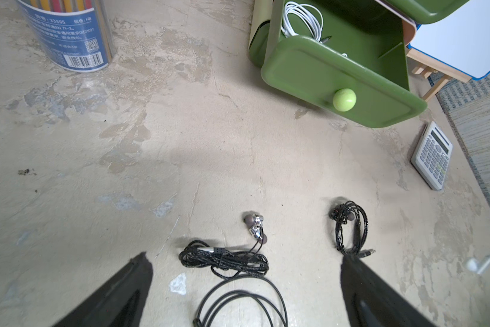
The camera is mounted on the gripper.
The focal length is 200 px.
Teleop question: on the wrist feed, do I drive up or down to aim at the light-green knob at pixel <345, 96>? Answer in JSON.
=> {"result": "up"}
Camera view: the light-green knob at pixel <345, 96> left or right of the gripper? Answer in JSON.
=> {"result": "right"}
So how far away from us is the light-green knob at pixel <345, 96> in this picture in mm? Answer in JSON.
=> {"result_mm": 215}
